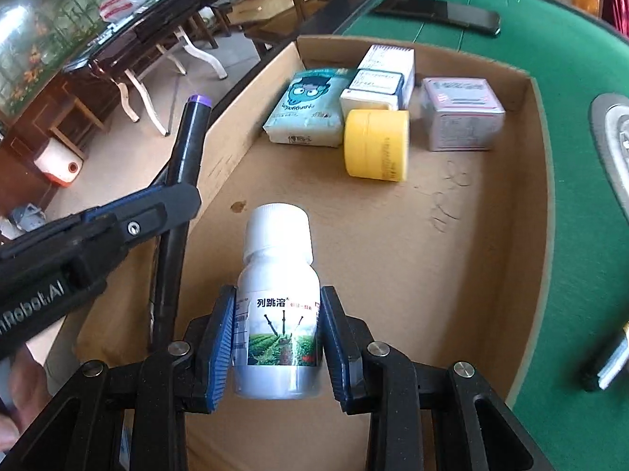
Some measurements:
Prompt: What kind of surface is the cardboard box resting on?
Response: The box is resting on a green table.

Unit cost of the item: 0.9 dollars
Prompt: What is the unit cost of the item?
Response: 0.9 dollars

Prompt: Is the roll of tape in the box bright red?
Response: No, the roll of tape is yellow.

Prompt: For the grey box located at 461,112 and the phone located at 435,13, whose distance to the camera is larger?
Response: the phone

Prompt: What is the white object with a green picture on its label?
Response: A small plastic bottle

